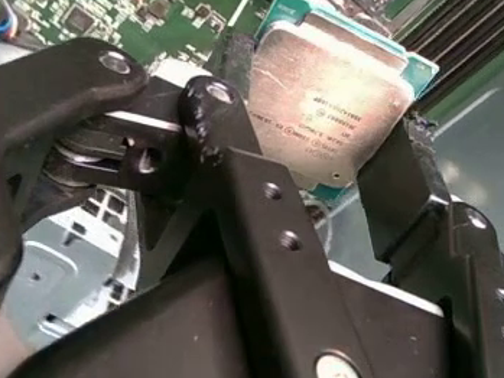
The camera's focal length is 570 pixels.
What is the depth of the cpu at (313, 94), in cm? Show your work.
Real span ~ 4.1 cm
Endpoints: (251, 60), (386, 135)
Apparent span = sqrt((386 - 251)**2 + (135 - 60)**2) = 154 px
Depth = focal length * real span / apparent span = 570 * 4.1 / 154 = 15.2 cm
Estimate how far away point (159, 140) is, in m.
0.11
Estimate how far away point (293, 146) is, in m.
0.15
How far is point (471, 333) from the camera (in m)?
0.08
